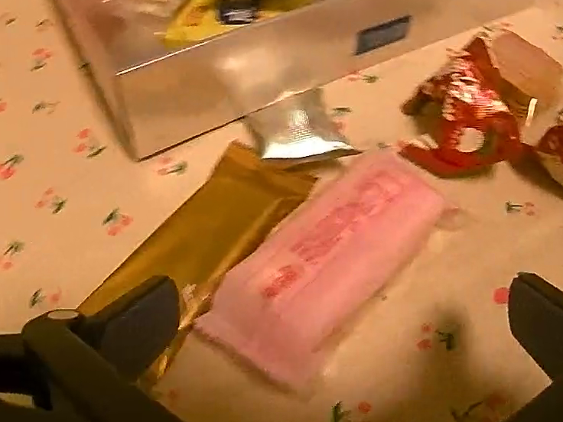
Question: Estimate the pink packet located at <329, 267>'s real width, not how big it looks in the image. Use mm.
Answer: 36 mm

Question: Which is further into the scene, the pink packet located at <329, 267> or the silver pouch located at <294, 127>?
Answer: the silver pouch

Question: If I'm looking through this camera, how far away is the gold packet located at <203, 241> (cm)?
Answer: 19.5 cm

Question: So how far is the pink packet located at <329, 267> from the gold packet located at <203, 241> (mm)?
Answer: 53 mm

